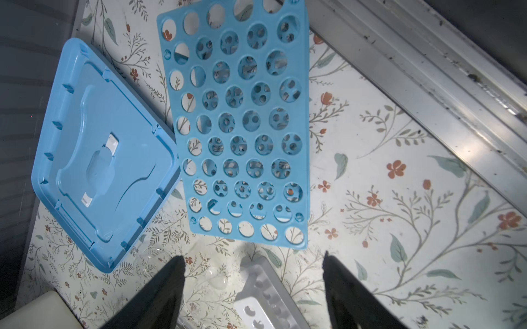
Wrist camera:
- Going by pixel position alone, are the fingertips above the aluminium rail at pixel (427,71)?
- No.
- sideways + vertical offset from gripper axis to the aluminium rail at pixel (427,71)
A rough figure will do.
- Move 165 mm to the right and 79 mm up.
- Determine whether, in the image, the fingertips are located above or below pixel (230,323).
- In the image, the fingertips are above pixel (230,323).
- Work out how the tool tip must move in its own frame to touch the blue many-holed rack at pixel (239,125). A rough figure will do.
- That's 11 mm to the left, 40 mm up and 95 mm forward.
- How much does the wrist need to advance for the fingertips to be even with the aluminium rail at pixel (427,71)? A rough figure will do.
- Around 125 mm to go.
